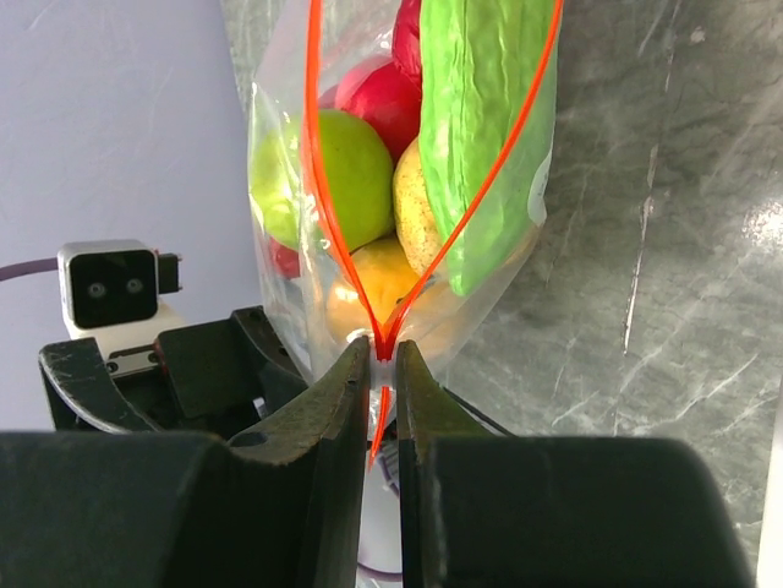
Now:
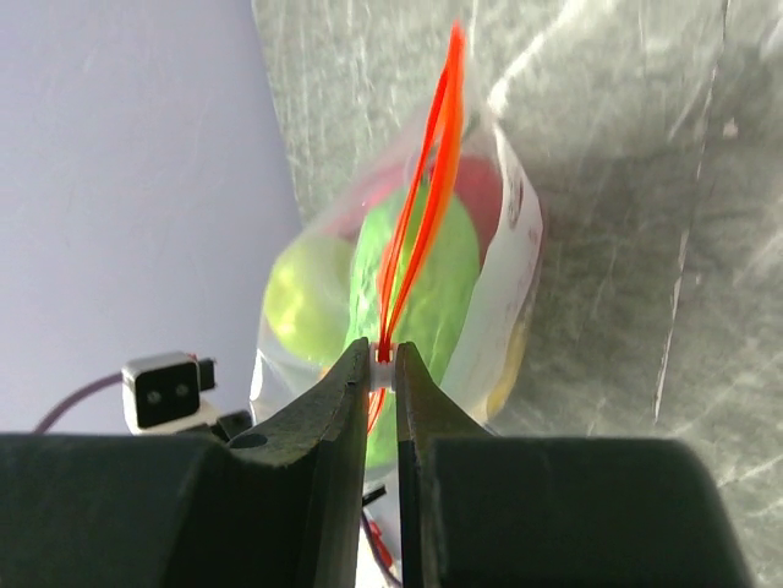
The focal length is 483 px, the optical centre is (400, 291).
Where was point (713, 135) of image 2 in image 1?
[681, 43]
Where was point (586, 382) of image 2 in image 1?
[556, 324]
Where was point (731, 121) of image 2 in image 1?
[697, 28]
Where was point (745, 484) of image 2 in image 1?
[712, 401]
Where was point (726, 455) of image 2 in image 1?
[694, 374]
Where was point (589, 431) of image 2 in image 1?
[558, 377]
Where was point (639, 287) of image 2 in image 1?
[609, 212]
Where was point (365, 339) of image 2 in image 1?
moved
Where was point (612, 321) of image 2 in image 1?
[582, 254]
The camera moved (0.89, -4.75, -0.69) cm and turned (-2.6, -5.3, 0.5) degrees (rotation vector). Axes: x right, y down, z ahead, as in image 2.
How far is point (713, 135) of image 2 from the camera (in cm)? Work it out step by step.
In image 1: (681, 43)
Lens distortion: small
Corrected for the turn = (681, 43) rotated by (2.6, 5.3, -0.5) degrees = (750, -5)
Shift in y = -5 - 135 = -140 px
Pixels from centre = -5 - 291 = -296 px
Depth = (focal length · move down - pixels from centre · move ahead) / shift = (483 · (-4.75) - (-296) · (-0.69)) / (-140) = (-2294.25 - 204.24) / (-140) = -2498.49 / (-140) = 17.8 cm
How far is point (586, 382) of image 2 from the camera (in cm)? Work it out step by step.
In image 1: (556, 324)
Lens distortion: small
Corrected for the turn = (556, 324) rotated by (2.6, 5.3, -0.5) degrees = (607, 301)
Shift in y = 301 - 382 = -81 px
Pixels from centre = 301 - 291 = 10 px
Depth = (focal length · move down - pixels from centre · move ahead) / shift = (483 · (-4.75) - 10 · (-0.69)) / (-81) = (-2294.25 - (-6.9)) / (-81) = -2287.35 / (-81) = 28.2 cm
